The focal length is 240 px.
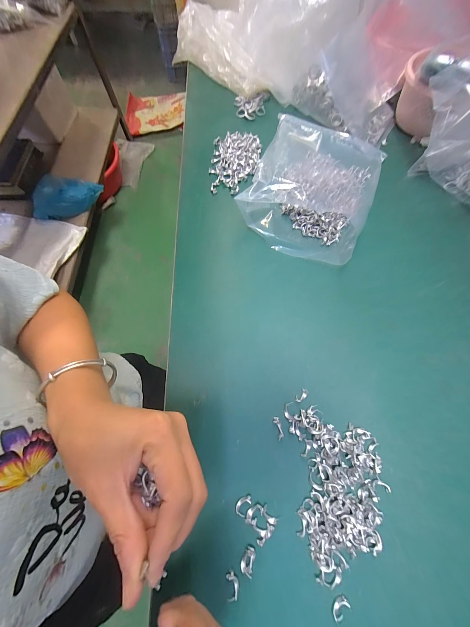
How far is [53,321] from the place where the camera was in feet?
0.820

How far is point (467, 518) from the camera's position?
0.252 metres

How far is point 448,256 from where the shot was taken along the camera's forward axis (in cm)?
38.0

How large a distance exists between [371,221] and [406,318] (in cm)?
17.2

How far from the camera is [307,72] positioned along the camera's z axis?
19.23 inches

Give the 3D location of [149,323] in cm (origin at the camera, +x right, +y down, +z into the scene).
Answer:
(-40.6, 4.8, 113.7)

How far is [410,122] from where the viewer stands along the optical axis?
0.451 metres

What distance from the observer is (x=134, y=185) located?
1.439 metres

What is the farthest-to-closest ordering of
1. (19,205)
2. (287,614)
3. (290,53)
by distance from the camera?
(19,205), (290,53), (287,614)

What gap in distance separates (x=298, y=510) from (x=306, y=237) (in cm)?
35.7

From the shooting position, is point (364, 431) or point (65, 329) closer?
point (65, 329)

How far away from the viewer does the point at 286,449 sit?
0.875 feet

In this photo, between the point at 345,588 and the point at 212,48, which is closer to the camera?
the point at 345,588

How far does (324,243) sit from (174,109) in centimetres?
176.4

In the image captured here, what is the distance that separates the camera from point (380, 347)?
32.7 cm

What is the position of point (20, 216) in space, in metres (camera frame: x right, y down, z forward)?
(-0.956, -0.430, 1.063)

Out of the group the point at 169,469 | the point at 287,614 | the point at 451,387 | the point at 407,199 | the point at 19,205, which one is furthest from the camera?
the point at 19,205

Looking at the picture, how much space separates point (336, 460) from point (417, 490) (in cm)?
9.4

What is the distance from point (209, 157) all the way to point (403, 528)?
0.590 metres

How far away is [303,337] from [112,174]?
57.85 inches

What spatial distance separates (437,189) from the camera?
428 mm

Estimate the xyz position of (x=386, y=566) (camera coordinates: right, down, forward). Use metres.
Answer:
(0.147, 0.246, 0.232)

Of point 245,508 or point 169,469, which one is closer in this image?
point 169,469
